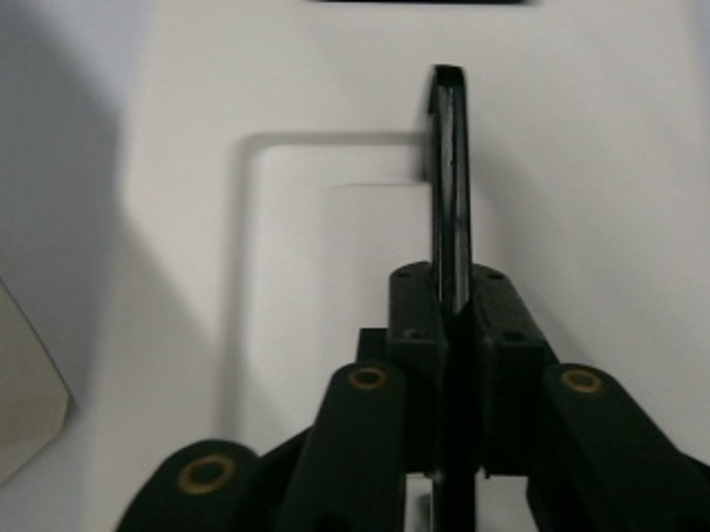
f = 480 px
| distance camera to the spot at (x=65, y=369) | 16.2 cm |
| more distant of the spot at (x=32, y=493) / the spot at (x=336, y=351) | The spot at (x=32, y=493) |
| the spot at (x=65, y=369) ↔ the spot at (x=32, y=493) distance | 3.8 cm |
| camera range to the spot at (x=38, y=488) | 15.6 cm |
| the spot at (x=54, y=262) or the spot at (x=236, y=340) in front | The spot at (x=236, y=340) |
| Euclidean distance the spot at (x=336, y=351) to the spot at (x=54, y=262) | 10.4 cm |
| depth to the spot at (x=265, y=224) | 15.2 cm |
